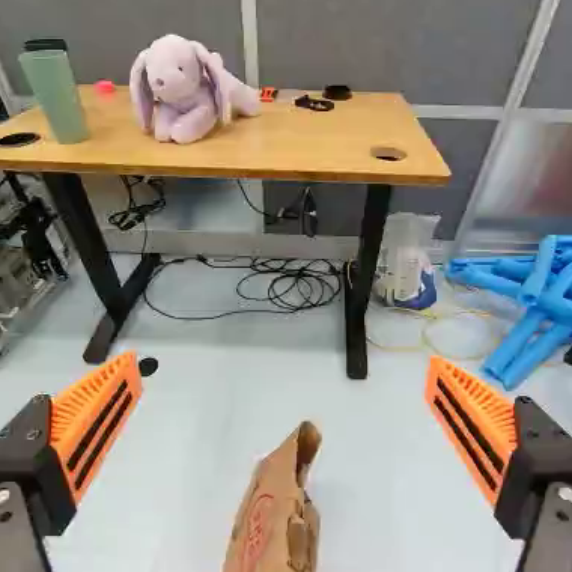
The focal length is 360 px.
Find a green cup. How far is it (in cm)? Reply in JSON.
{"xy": [57, 94], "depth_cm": 72.7}
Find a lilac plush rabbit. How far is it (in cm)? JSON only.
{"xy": [181, 91], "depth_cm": 74.2}
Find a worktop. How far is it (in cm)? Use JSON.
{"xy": [289, 160], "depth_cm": 74.2}
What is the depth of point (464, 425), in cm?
14.6
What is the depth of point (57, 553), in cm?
80.9
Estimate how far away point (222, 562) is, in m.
0.81
